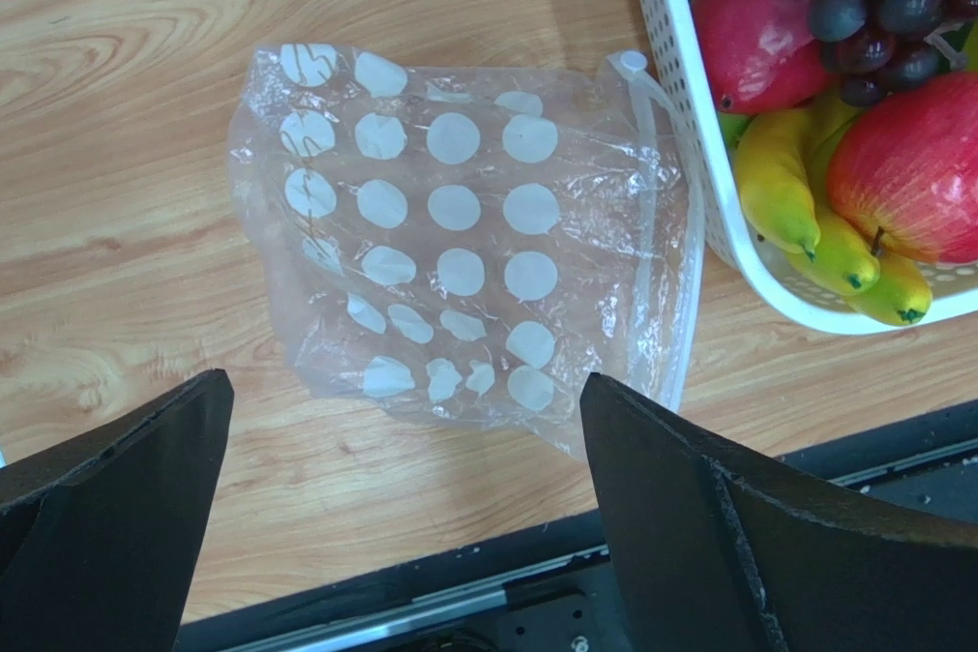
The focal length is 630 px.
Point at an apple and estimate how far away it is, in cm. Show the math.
Pixel: (923, 176)
Edge pixels: (922, 86), (922, 260)
Span in pixels = 260 − 86 = 174 px
Actual span ≈ 7.3 cm
Distance from the camera = focal length × actual span ÷ span in pixels = 630 × 7.3 ÷ 174 = 26.4 cm
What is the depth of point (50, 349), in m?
0.400
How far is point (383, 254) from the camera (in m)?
0.356
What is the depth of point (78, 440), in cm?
10.0
